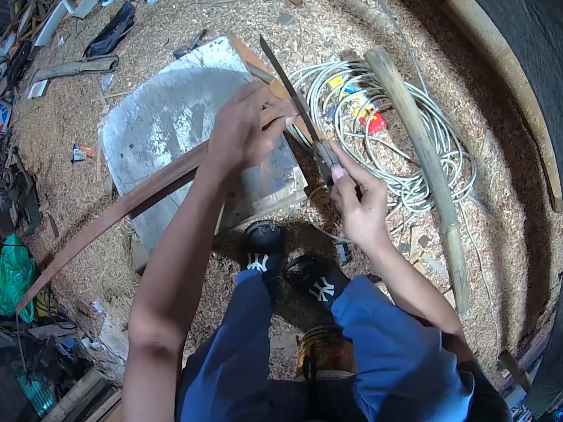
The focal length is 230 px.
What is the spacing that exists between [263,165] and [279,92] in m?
0.276

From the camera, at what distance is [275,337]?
652 mm

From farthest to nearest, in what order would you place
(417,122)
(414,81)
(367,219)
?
(414,81), (417,122), (367,219)

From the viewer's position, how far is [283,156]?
349 millimetres

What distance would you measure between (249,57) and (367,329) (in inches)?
25.22

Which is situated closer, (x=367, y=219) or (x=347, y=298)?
(x=367, y=219)

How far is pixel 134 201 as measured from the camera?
1.120 feet

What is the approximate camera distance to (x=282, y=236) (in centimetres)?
56.3

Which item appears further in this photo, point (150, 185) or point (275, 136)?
point (150, 185)

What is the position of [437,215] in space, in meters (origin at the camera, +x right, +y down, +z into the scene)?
(0.403, 0.011, 0.504)

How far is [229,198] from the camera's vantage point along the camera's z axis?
1.173 ft

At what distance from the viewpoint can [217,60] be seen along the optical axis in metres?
0.321

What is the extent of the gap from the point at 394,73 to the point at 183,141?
0.418 metres

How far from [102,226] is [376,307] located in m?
0.528

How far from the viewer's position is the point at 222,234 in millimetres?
595

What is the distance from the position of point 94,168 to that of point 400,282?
0.899 meters

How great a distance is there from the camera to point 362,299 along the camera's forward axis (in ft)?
1.403

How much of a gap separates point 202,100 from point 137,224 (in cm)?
25.0

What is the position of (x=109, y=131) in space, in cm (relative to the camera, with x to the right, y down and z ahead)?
(-33.1, -15.4, 33.7)

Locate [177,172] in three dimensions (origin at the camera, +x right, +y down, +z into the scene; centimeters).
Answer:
(-16.4, -6.1, 33.5)

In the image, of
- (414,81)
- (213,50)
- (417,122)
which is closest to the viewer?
(213,50)

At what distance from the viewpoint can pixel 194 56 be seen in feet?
1.045

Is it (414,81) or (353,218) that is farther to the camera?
(414,81)
